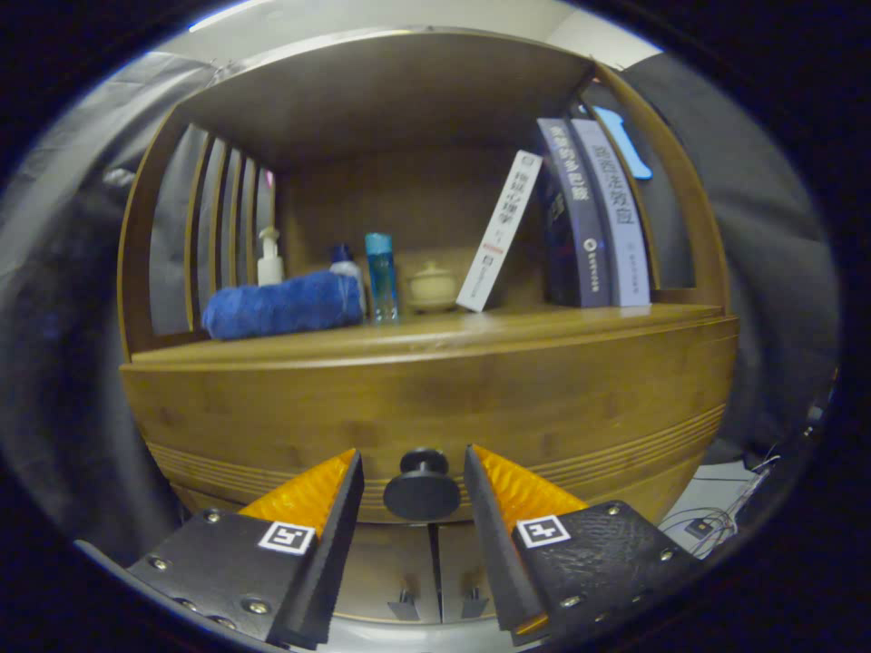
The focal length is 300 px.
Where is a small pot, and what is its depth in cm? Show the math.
Position in the image: (432, 284)
Opposite edges: (410, 289), (455, 283)
Size in pixels = √((455 − 410)² + (289 − 283)²) = 45 px
True size ≈ 6.5 cm
Distance = focal length × true size ÷ size in pixels = 300 × 6.5 ÷ 45 = 43.3 cm
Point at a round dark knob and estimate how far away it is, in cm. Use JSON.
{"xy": [420, 495], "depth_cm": 12.4}
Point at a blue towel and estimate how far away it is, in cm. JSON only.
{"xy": [311, 302], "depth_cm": 28.8}
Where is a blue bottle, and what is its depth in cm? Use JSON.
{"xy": [380, 259], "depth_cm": 43.1}
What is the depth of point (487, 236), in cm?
33.3
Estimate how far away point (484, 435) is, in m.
0.157
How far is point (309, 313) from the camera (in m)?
0.289
